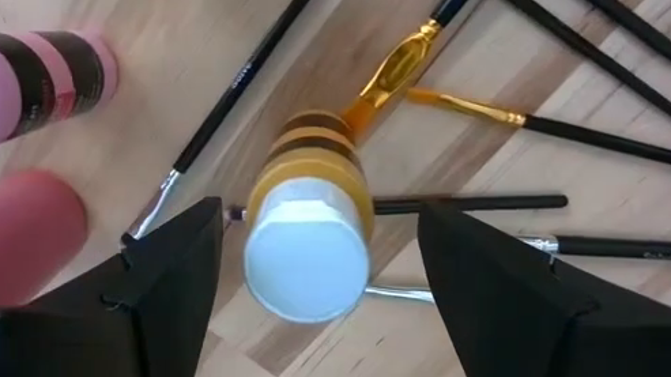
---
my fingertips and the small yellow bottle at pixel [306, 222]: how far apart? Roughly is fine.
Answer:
2 cm
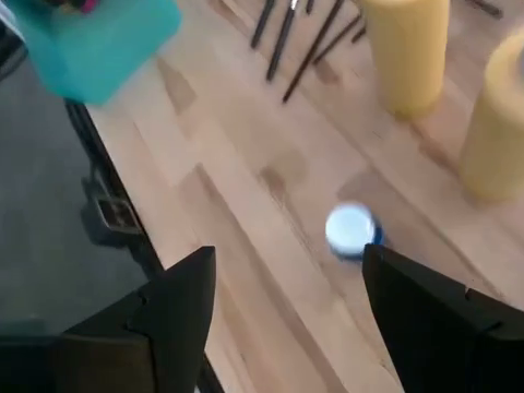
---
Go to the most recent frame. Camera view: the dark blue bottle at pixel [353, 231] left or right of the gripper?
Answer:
right
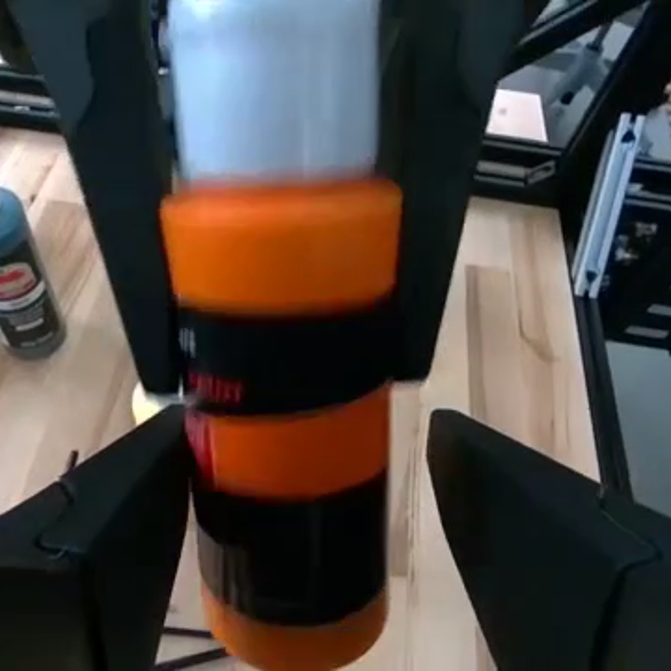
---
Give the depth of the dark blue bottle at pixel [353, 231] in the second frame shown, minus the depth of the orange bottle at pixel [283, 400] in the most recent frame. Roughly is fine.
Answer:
13 cm
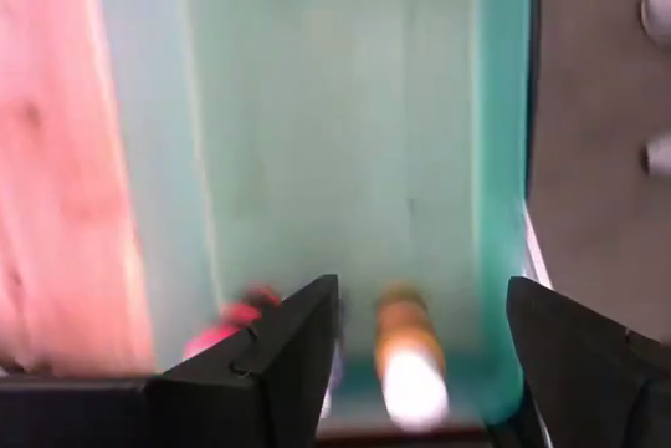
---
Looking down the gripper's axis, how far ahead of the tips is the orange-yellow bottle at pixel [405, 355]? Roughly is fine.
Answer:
6 cm
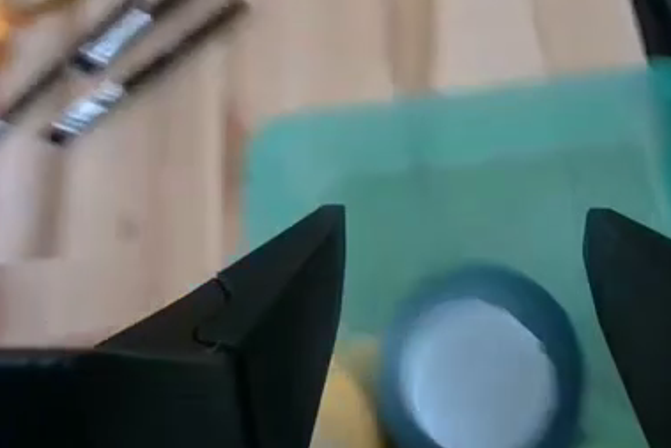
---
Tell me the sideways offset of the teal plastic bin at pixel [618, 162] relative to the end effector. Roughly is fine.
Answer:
9 cm right
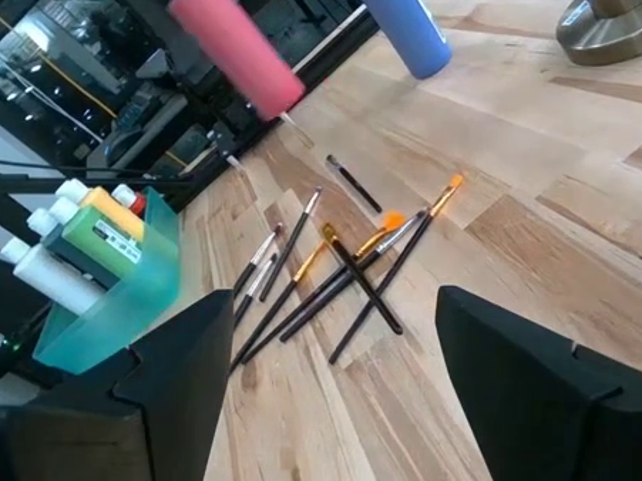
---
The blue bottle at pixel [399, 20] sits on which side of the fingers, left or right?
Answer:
right
